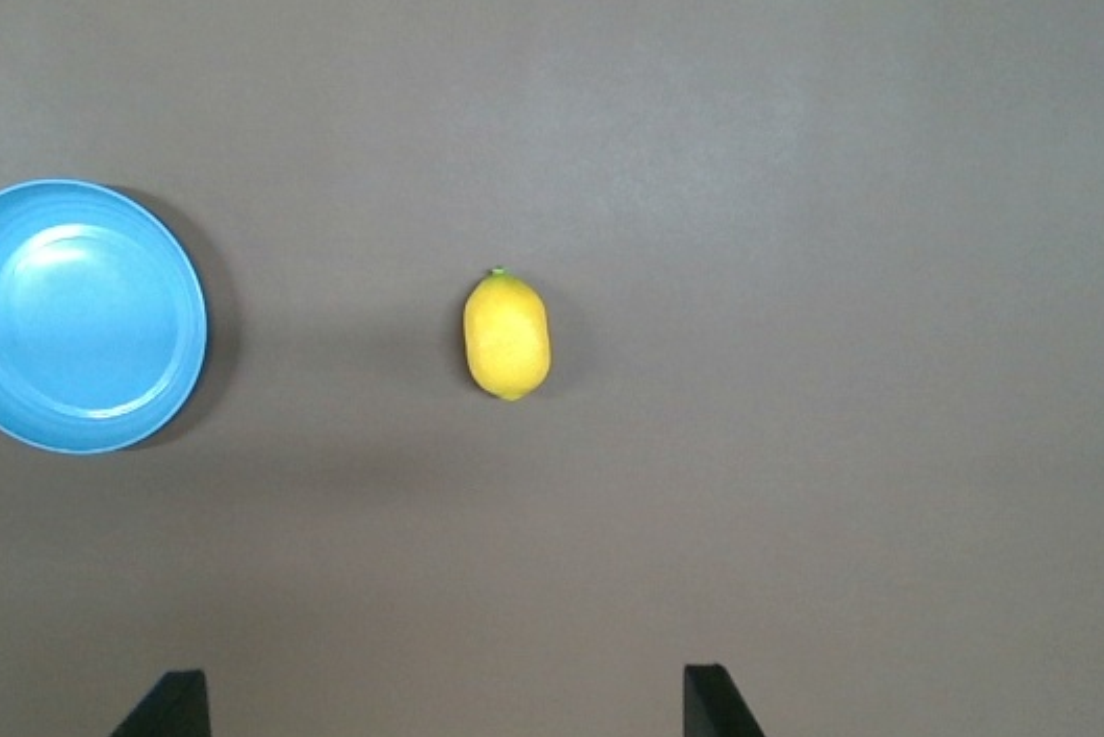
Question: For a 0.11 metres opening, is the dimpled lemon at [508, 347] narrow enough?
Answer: yes

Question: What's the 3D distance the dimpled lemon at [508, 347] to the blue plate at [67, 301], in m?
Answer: roughly 0.328 metres

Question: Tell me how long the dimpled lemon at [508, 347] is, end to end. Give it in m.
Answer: roughly 0.093 metres

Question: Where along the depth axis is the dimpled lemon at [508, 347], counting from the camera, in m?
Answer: roughly 0.537 metres

